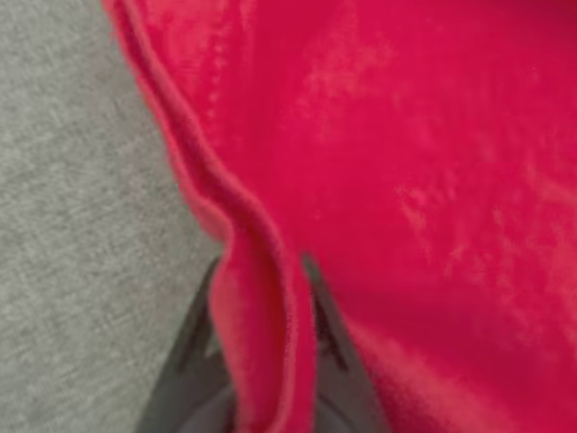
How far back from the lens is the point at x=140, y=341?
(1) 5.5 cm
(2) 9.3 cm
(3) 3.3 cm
(2)
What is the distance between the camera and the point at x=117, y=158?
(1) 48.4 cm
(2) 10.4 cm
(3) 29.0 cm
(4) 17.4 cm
(2)
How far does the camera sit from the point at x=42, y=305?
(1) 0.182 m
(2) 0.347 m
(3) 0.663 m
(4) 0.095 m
(4)
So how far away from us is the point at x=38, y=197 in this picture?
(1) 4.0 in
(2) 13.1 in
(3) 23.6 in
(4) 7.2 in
(1)
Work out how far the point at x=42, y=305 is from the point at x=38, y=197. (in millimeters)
17 mm
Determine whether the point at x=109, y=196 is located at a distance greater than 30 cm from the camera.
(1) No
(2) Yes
(1)
